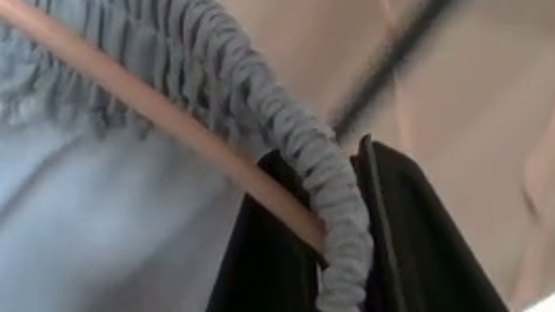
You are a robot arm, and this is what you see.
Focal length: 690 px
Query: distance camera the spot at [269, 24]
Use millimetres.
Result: 719 millimetres
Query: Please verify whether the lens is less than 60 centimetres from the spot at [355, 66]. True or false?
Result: false
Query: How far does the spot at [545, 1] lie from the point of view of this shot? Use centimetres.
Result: 72.2 centimetres
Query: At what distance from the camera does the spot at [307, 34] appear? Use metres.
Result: 0.741 metres
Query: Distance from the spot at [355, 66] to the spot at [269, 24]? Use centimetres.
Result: 12.8 centimetres
